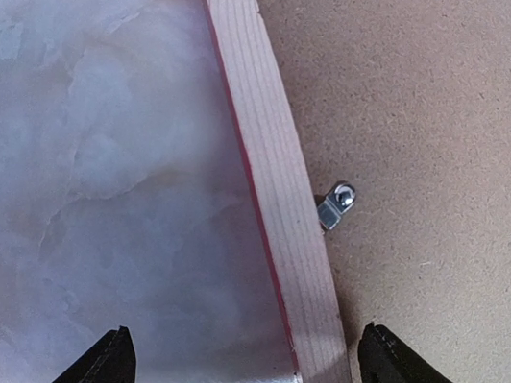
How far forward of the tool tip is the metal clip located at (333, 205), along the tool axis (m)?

0.030 meters

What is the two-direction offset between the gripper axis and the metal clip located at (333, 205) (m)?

right 0.029 meters, then up 0.032 meters

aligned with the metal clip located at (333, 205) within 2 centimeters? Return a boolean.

false

